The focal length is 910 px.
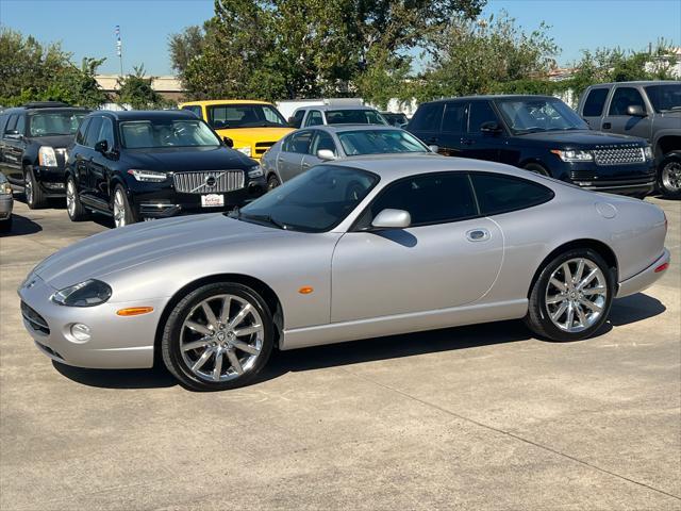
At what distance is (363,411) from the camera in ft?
17.3

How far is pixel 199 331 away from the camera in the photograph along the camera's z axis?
18.4 ft

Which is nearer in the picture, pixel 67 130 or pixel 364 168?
pixel 364 168

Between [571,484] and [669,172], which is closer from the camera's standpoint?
[571,484]

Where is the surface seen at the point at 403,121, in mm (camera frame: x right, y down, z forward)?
(2114, -4460, 30422)

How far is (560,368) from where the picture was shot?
6.11 m

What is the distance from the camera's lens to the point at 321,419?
513 cm

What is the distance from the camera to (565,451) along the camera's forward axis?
182 inches

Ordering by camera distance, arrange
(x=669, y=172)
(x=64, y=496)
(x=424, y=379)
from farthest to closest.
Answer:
(x=669, y=172) > (x=424, y=379) > (x=64, y=496)

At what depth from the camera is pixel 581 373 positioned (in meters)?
6.01

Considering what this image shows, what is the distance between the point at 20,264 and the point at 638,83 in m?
11.5

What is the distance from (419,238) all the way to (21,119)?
12508mm

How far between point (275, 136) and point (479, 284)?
12.0m

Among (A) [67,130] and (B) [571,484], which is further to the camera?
(A) [67,130]

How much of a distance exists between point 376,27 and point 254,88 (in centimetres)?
1054

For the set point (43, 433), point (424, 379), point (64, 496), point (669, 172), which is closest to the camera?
point (64, 496)

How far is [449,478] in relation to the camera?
14.1ft

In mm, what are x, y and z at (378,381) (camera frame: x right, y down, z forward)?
(243, 810, 5852)

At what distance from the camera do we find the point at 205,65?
5016 centimetres

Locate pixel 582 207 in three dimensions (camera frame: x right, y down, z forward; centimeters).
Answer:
(181, -36, 681)

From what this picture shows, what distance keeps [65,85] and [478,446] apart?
42.6m

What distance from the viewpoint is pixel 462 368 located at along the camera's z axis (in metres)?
6.13

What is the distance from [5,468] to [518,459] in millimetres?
2550
